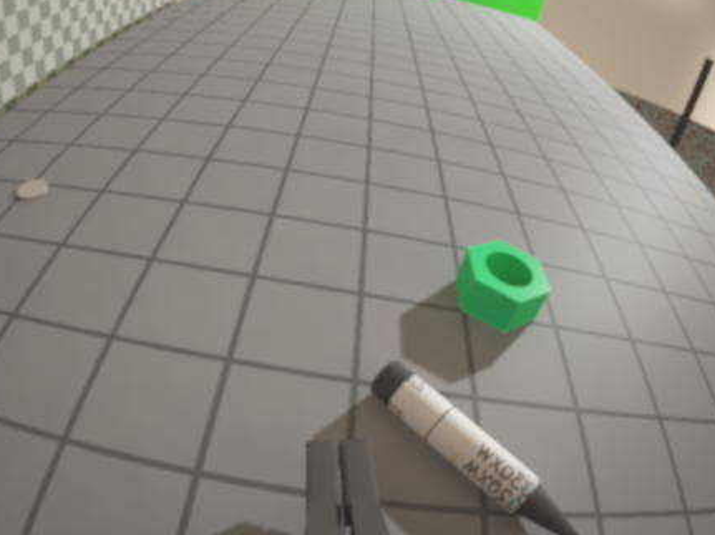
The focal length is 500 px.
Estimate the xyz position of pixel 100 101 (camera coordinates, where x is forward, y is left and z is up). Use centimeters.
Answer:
(34.0, 19.7, 13.2)

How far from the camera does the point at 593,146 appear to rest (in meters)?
0.442

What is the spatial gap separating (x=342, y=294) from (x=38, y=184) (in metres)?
0.187

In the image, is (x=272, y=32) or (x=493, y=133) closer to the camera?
(x=493, y=133)

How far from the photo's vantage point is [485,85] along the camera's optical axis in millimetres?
510

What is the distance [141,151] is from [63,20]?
532 mm

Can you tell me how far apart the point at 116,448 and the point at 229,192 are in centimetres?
16.0

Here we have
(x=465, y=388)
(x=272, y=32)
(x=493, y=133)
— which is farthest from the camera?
(x=272, y=32)

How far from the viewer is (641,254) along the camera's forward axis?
12.10 inches

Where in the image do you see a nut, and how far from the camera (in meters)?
[495,295], 0.216 meters

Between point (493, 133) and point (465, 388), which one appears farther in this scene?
point (493, 133)

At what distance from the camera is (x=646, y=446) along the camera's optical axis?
0.187m

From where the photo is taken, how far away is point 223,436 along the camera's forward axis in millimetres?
160

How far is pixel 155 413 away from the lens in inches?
6.33

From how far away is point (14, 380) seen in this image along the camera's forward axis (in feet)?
0.509

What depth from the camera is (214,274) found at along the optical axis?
21.9 centimetres

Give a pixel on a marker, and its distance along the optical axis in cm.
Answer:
(470, 449), 15.8 cm

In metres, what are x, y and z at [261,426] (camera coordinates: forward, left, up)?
(0.166, 0.033, -0.056)

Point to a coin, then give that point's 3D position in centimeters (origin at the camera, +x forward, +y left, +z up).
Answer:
(32, 189), at (24.1, 18.3, 4.7)

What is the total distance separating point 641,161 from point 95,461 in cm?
51.5
